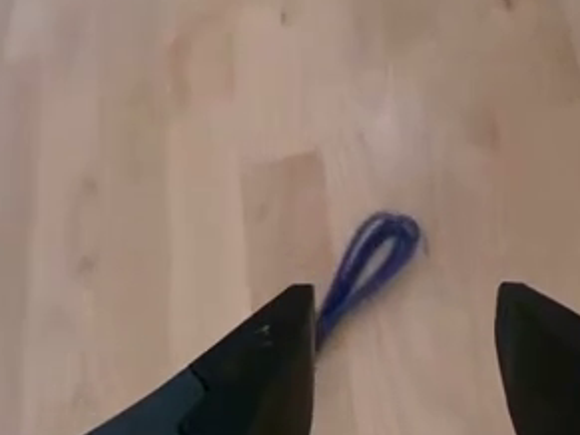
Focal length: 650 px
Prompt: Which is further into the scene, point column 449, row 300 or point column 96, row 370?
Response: point column 96, row 370

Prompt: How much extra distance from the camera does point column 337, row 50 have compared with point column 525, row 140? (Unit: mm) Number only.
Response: 60

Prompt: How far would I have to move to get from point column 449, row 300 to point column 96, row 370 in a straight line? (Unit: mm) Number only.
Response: 192

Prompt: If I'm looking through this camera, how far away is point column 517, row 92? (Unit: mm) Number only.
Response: 313

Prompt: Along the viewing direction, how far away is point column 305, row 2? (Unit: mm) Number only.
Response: 383

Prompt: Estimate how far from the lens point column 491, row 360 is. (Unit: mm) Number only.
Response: 278

